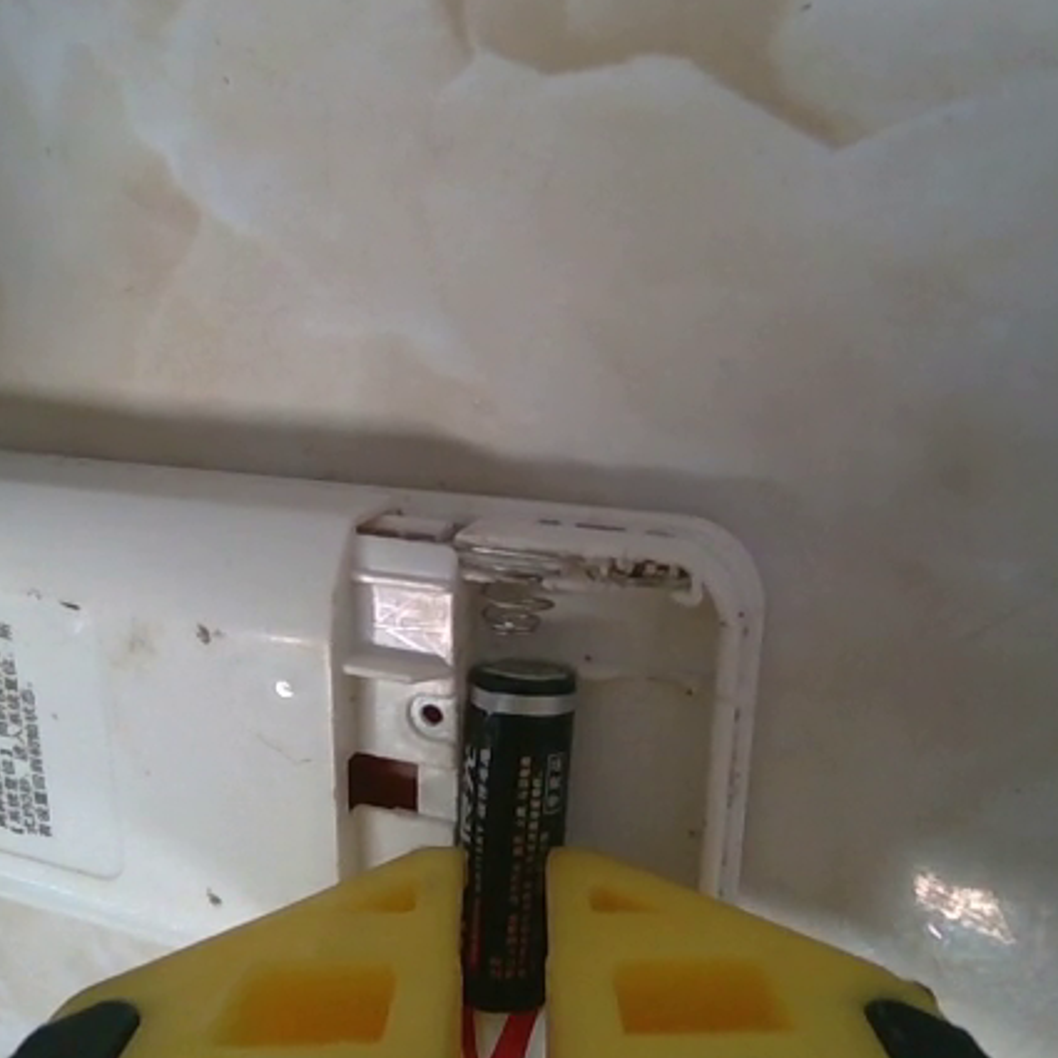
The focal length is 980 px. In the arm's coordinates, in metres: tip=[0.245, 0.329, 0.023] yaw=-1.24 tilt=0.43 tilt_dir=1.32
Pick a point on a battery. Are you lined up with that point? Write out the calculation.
Battery: pixel (516, 792)
Spot straight below the gripper: (544, 831)
Gap right in the image: about 0.002 m
Gap up in the image: about 0.012 m
Image right, in the arm's axes = (cos(yaw), sin(yaw)) = (cos(-1.24), sin(-1.24)) = (0.325, -0.946)
Image up, in the arm's axes = (-sin(yaw), cos(yaw)) = (0.946, 0.325)
Move = gap right * image right + gap up * image up = 0.002 * (0.325, -0.946) + 0.012 * (0.946, 0.325) = (0.012, 0.002) m
Goal = tip + move = (0.245, 0.329) + (0.012, 0.002) = (0.257, 0.331) m
Length of the move = sqrt(0.012^2 + 0.002^2) = 0.012 m
Lined up (within 0.02 m)? 0.012 < 0.02, so yes
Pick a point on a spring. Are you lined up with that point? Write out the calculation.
Spring: pixel (509, 588)
Spot straight below the gripper: (544, 831)
Gap right in the image: about -0.002 m
Gap up in the image: about 0.028 m
Image right, in the arm's axes = (cos(yaw), sin(yaw)) = (cos(-1.24), sin(-1.24)) = (0.325, -0.946)
Image up, in the arm's axes = (-sin(yaw), cos(yaw)) = (0.946, 0.325)
Move = gap right * image right + gap up * image up = -0.002 * (0.325, -0.946) + 0.028 * (0.946, 0.325) = (0.026, 0.011) m
Goal = tip + move = (0.245, 0.329) + (0.026, 0.011) = (0.271, 0.340) m
Length of the move = sqrt(0.026^2 + 0.011^2) = 0.028 m
Lined up (within 0.02 m)? 0.028 >= 0.02, so no
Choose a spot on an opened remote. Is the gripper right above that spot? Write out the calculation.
Opened remote: pixel (73, 668)
Spot straight below the gripper: (544, 831)
Gap right in the image: about -0.044 m
Gap up in the image: about 0.018 m
Image right, in the arm's axes = (cos(yaw), sin(yaw)) = (cos(-1.24), sin(-1.24)) = (0.325, -0.946)
Image up, in the arm's axes = (-sin(yaw), cos(yaw)) = (0.946, 0.325)
Move = gap right * image right + gap up * image up = -0.044 * (0.325, -0.946) + 0.018 * (0.946, 0.325) = (0.003, 0.047) m
Goal = tip + move = (0.245, 0.329) + (0.003, 0.047) = (0.248, 0.376) m
Length of the move = sqrt(0.003^2 + 0.047^2) = 0.047 m
Lined up (within 0.02 m)? 0.047 >= 0.02, so no
